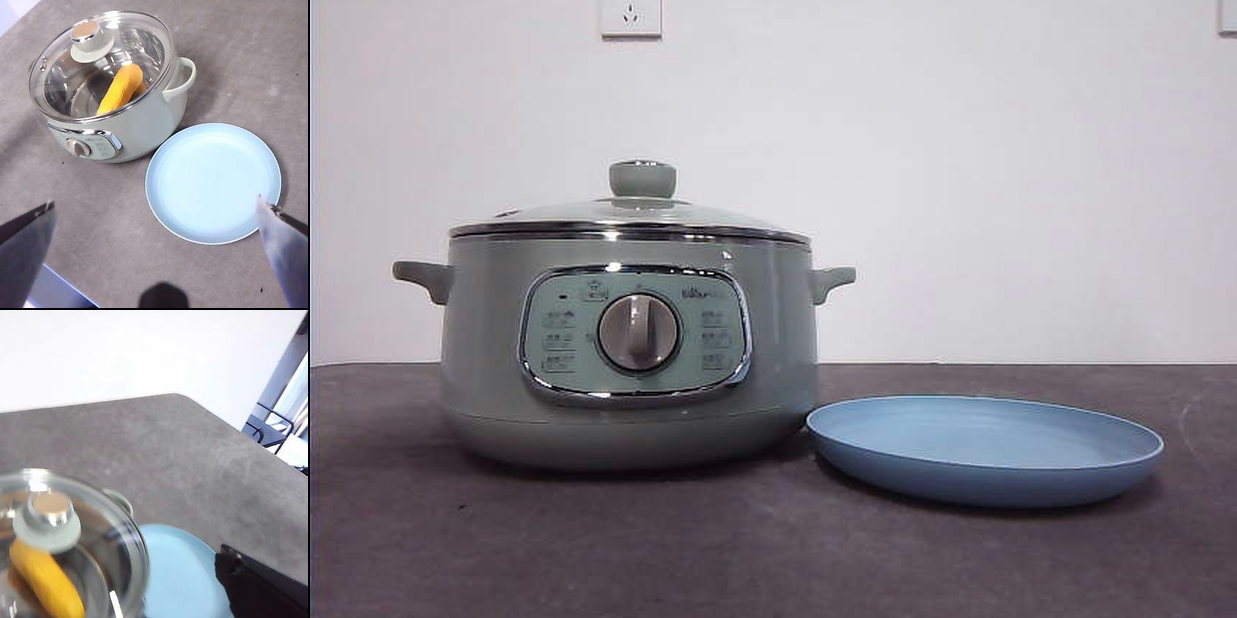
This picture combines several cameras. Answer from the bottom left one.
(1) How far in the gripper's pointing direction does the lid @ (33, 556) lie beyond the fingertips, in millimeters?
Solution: 241 mm
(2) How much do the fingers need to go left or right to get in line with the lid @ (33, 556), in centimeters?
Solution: left: 8.7 cm
